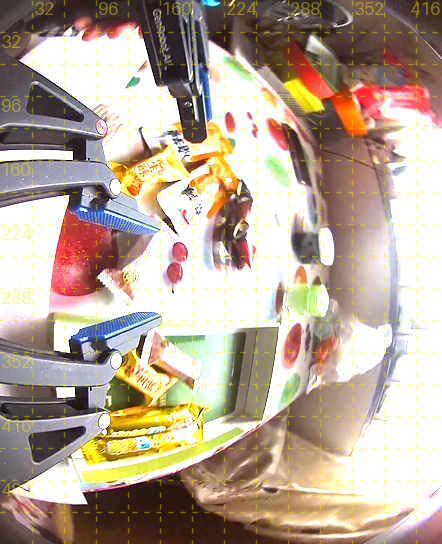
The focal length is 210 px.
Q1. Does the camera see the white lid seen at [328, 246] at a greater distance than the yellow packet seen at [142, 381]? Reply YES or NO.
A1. YES.

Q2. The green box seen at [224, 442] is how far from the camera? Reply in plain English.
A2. That's 7.2 inches.

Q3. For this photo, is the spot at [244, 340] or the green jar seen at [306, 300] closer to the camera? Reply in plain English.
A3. Closer: the spot at [244, 340]

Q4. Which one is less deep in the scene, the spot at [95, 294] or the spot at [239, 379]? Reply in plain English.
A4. The spot at [95, 294] is closer.

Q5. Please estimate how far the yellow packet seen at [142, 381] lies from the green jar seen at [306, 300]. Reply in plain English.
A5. I'd say 10.8 inches.

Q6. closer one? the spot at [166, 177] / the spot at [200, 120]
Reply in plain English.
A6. The spot at [200, 120] is closer.

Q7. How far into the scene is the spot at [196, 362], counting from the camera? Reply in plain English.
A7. It's about 7.3 inches away.

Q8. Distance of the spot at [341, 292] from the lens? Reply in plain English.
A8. Estimated at 20.9 inches.

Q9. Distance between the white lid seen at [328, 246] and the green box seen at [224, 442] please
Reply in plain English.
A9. Estimated: 14.3 inches.

